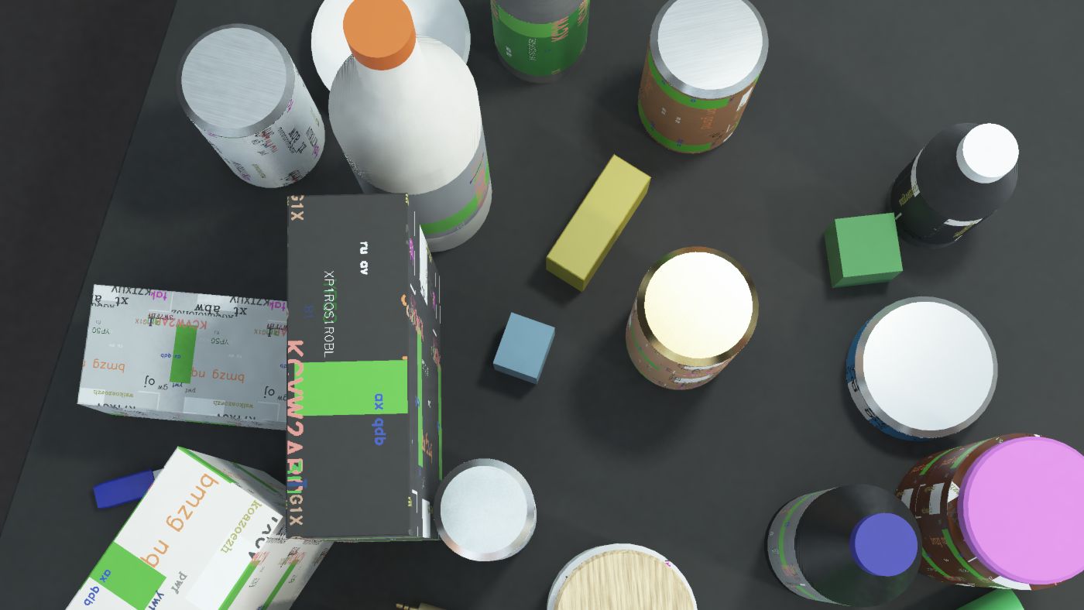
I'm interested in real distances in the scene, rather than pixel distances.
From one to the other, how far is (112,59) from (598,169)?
2.066 feet

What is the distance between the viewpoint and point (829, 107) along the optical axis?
3.086ft

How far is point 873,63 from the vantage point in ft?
3.102

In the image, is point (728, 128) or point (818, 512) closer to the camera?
point (818, 512)

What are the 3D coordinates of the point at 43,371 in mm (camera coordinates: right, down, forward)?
(-473, 64, 1406)

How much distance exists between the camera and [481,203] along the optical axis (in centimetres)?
88.3

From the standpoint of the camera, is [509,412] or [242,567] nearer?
[242,567]

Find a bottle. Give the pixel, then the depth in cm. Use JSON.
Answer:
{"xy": [953, 184], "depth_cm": 82.2}

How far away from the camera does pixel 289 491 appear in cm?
68.6

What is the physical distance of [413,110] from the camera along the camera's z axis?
70.3 centimetres

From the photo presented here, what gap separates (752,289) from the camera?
2.622ft

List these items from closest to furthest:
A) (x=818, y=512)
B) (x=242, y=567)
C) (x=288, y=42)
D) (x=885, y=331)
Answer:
(x=242, y=567) < (x=818, y=512) < (x=885, y=331) < (x=288, y=42)

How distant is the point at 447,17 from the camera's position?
937 millimetres

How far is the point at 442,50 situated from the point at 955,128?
302 mm

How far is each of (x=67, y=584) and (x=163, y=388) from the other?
5.85 inches

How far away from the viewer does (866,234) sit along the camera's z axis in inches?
35.04

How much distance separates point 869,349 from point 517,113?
0.866ft

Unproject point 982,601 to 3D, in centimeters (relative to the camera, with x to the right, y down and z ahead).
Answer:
(25.9, 17.4, 87.0)
